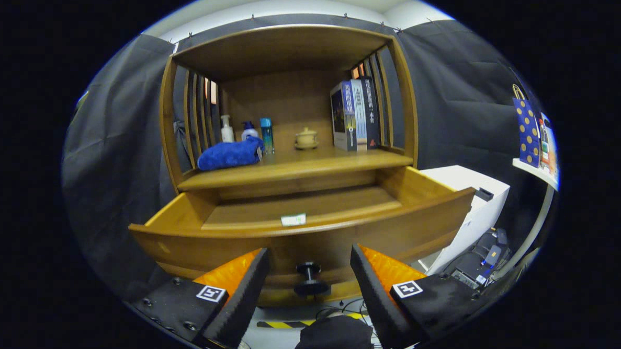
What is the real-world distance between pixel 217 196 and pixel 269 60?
576 mm

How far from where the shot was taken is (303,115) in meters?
0.677

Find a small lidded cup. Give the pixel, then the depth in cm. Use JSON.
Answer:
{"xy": [306, 138], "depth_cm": 60.7}

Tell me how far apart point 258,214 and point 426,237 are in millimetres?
380

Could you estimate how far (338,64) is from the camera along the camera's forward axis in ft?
1.801

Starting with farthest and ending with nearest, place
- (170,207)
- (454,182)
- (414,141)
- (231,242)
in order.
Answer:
(454,182) > (414,141) > (170,207) > (231,242)

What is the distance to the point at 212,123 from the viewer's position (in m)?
0.544

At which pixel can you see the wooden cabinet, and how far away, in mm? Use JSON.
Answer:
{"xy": [289, 55], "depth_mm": 450}

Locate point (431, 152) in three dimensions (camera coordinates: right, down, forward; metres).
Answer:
(0.967, -0.214, 1.117)

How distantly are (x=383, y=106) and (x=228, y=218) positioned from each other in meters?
0.604

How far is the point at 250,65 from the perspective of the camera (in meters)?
0.481

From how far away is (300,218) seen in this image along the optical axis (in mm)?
379

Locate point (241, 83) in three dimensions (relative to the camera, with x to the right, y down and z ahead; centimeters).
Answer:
(-29.6, -45.9, 59.9)

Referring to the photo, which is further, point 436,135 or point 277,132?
point 436,135

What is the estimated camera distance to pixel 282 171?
0.366 metres

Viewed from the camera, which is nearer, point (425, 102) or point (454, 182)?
point (454, 182)

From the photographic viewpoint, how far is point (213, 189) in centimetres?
48.2

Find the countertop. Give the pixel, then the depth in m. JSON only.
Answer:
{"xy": [304, 162], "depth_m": 0.430}

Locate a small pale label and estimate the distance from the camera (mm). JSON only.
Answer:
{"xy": [292, 219], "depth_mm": 372}

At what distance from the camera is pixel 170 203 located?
27.3 cm

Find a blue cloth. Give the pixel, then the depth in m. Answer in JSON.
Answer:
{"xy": [229, 153], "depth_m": 0.444}

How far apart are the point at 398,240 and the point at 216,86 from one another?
0.835 meters
